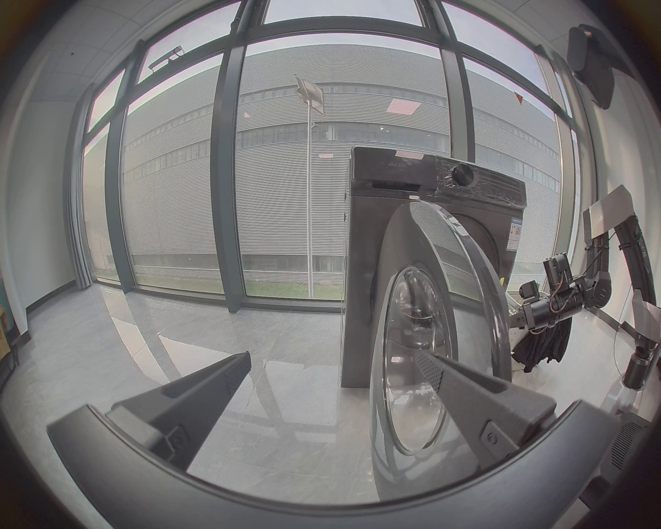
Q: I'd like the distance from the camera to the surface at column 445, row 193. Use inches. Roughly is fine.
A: Estimated at 15 inches.
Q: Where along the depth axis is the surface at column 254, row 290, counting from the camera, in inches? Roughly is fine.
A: Approximately 49 inches.
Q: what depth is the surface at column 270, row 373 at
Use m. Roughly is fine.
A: Somewhere near 0.70 metres.
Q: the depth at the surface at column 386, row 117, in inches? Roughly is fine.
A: Maybe 34 inches.
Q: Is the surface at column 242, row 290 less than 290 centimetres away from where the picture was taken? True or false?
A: True.
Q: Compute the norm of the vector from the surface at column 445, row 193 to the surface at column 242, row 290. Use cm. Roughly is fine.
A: About 130 centimetres apart.
